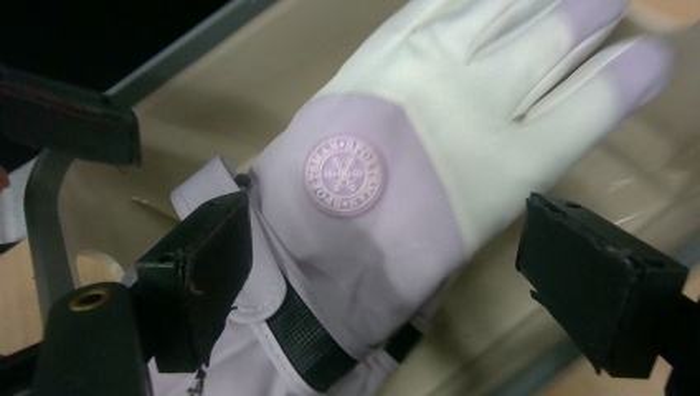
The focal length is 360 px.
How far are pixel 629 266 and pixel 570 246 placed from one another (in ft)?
0.047

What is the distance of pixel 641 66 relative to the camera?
12.4 cm

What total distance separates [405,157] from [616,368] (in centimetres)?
8.4

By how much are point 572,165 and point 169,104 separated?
0.188 metres

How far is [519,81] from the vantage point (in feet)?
0.426

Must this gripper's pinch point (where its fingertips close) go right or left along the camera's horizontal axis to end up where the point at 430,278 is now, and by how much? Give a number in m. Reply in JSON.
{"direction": "right", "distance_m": 0.019}

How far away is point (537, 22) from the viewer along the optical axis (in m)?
0.136

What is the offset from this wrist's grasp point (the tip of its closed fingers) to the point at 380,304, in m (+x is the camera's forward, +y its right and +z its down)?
(0.011, 0.002, 0.028)

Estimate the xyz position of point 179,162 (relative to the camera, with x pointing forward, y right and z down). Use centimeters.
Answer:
(20.8, -9.9, -2.1)

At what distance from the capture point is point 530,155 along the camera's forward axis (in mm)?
123

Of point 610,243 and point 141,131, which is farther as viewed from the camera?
point 141,131

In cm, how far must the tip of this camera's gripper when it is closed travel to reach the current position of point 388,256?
1.8

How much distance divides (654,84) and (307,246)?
135mm

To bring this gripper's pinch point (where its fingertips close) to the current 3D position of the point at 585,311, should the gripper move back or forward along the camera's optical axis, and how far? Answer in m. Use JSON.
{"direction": "back", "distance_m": 0.038}

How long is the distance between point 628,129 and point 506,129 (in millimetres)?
115

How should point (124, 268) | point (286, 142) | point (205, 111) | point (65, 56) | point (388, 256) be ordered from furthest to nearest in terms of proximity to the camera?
1. point (65, 56)
2. point (205, 111)
3. point (124, 268)
4. point (286, 142)
5. point (388, 256)

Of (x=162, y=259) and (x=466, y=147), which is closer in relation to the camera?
(x=162, y=259)

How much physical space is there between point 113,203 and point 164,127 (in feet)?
0.159

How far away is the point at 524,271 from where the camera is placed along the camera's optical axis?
0.095m

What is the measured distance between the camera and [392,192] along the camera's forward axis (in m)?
0.129

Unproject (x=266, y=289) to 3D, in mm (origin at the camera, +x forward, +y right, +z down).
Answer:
(124, -28, 31)

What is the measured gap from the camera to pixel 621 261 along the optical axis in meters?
0.065

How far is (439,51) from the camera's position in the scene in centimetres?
13.6

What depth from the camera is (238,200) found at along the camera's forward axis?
90 millimetres

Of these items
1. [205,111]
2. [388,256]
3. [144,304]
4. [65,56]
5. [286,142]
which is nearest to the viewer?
[144,304]

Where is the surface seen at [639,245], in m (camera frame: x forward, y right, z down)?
(0.069, 0.056, 0.009)
